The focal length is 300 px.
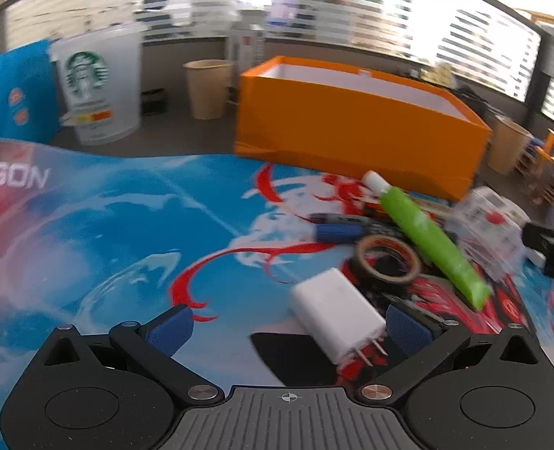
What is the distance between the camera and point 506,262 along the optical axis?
0.667ft

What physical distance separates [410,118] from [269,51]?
342 mm

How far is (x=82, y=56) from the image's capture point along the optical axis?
0.284 meters

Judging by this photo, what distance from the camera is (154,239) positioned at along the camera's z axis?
0.778 feet

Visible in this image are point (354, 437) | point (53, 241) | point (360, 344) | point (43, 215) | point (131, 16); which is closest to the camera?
point (354, 437)

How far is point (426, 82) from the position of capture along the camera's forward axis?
1.572 feet

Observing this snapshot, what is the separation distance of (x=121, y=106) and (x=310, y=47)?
1.147ft

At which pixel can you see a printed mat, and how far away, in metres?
(111, 238), 0.234 metres

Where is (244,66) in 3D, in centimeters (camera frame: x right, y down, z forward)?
(-5.9, -27.2, 45.8)

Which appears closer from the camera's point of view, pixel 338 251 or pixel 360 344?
pixel 360 344

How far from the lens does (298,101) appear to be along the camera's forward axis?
11.45 inches

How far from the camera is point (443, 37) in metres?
0.450

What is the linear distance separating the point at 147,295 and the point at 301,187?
0.190 metres

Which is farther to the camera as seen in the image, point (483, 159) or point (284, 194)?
point (483, 159)

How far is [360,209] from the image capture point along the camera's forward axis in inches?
11.34

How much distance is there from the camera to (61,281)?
0.628ft

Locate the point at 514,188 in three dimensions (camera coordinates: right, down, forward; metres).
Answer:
(0.400, -0.066, 0.381)
